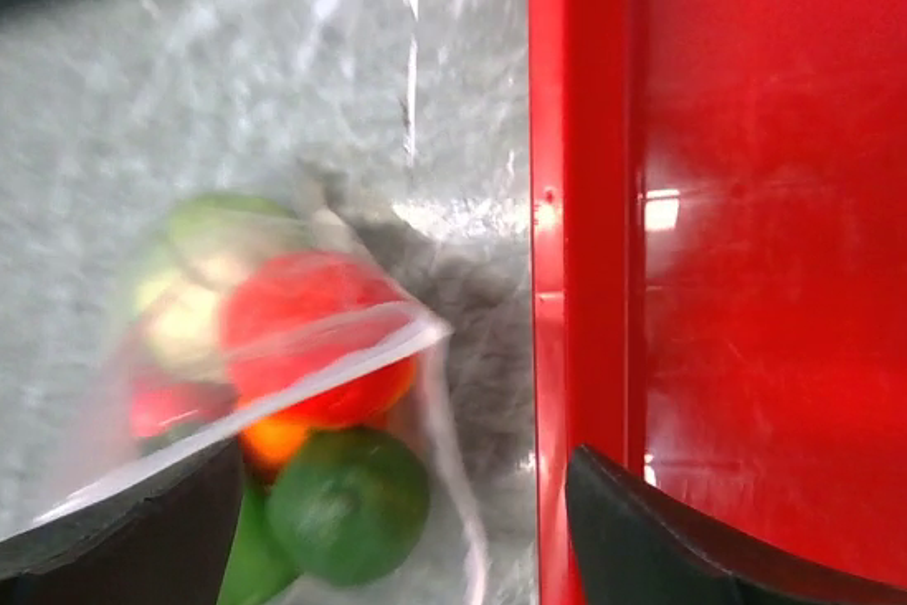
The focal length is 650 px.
The green fruit is approximately 0.061 m in width.
The green fruit is at a depth of 0.250 m.
The actual distance between the zipper at (278, 400) and the green fruit at (349, 503) is close to 0.048 m.
The camera is separated from the zipper by 0.253 m.
